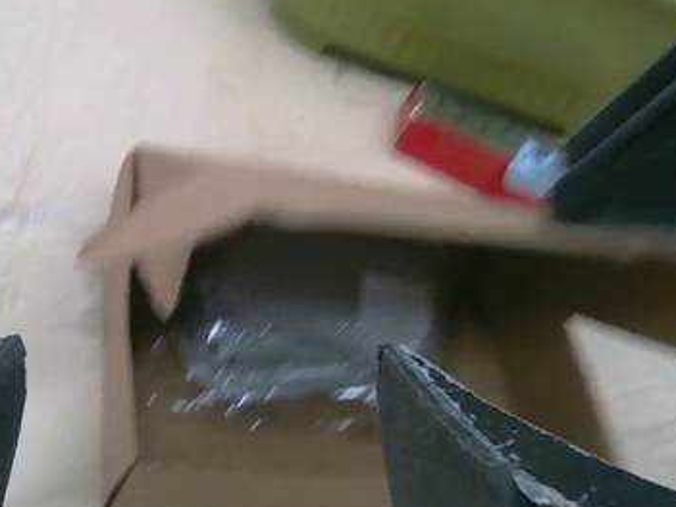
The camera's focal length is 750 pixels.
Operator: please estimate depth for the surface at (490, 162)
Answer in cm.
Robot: about 59.1 centimetres
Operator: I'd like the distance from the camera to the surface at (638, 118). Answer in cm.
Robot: about 23.3 centimetres
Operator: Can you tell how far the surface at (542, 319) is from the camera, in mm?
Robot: about 463 millimetres
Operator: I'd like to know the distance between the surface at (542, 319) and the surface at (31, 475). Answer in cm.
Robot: about 29.8 centimetres
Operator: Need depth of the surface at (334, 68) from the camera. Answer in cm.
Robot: about 63.9 centimetres
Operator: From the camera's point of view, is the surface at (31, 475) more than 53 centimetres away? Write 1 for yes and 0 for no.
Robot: 0
